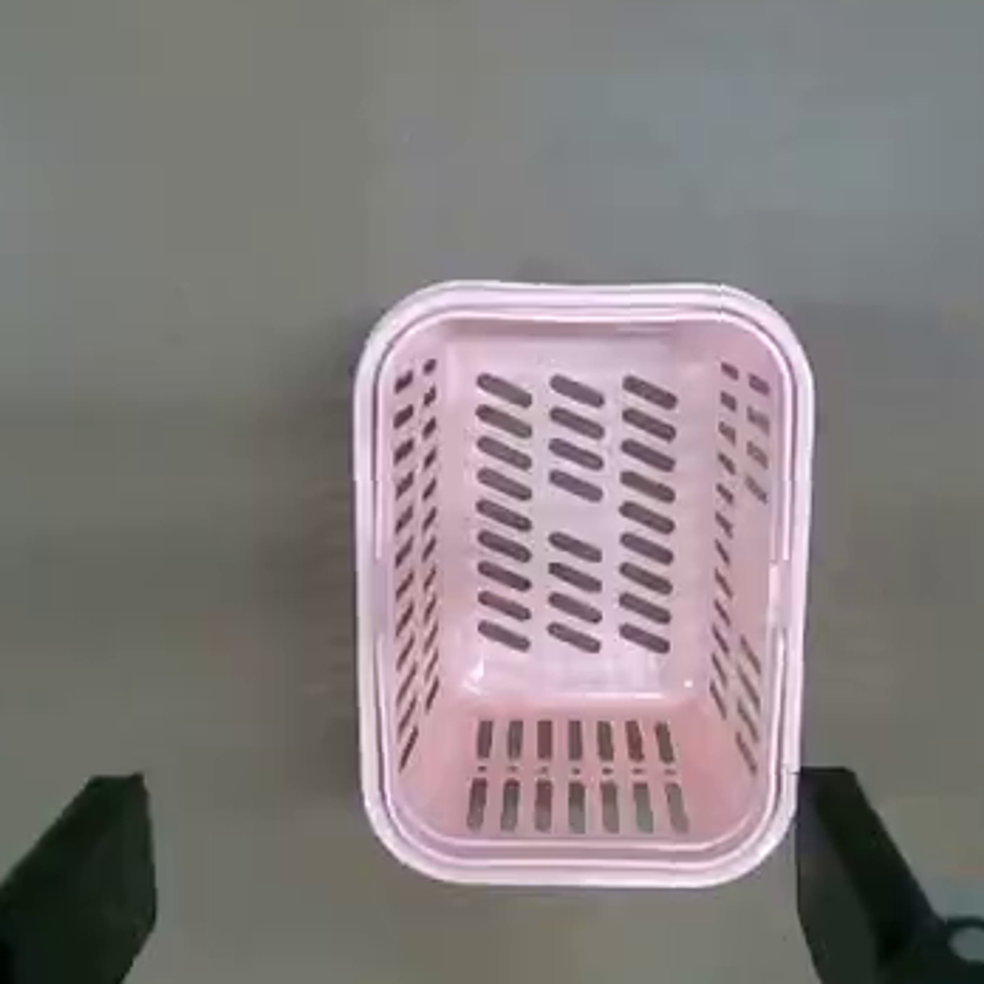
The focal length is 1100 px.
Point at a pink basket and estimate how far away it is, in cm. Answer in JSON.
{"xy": [586, 453], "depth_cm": 63.0}
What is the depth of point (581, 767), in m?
0.584
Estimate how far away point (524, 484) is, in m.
0.633
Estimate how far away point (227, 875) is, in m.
0.669
